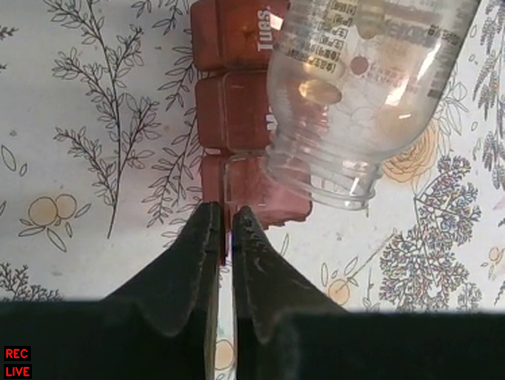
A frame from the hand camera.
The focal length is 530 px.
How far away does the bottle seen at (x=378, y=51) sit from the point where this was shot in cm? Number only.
13.3
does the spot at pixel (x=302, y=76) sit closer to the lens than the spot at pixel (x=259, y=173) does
Yes.
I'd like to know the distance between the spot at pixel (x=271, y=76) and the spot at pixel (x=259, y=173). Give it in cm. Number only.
4.0
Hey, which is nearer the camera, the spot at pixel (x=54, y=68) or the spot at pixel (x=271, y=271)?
spot at pixel (x=271, y=271)
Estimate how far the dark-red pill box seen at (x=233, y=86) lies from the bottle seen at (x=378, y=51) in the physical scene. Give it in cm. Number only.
5.6
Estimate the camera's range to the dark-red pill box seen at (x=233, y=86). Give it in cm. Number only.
17.4
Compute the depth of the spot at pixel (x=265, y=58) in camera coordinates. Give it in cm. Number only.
17.5
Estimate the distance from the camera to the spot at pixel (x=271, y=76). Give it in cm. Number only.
15.2
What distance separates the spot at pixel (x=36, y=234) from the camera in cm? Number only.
18.3
